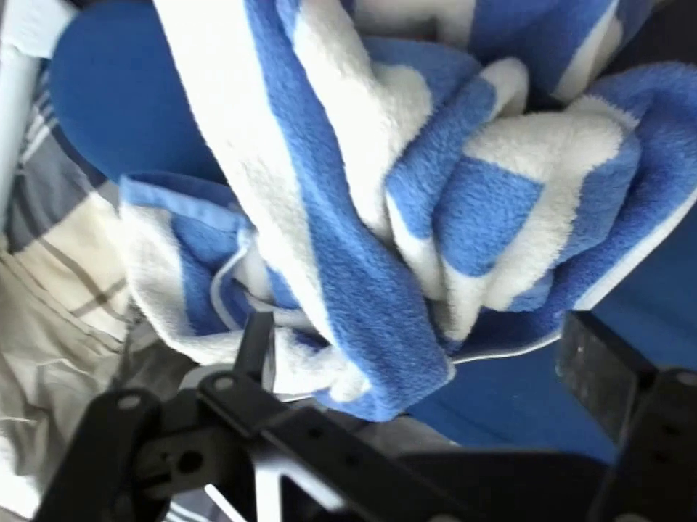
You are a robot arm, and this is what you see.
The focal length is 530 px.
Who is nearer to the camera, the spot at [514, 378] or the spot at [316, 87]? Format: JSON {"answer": "spot at [316, 87]"}
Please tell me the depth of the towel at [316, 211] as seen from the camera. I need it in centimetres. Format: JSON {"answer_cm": 29.0}
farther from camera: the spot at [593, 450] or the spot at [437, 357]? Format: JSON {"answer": "spot at [593, 450]"}
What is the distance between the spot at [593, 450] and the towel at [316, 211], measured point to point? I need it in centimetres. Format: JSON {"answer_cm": 35.8}
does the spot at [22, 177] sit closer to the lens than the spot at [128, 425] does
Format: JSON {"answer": false}
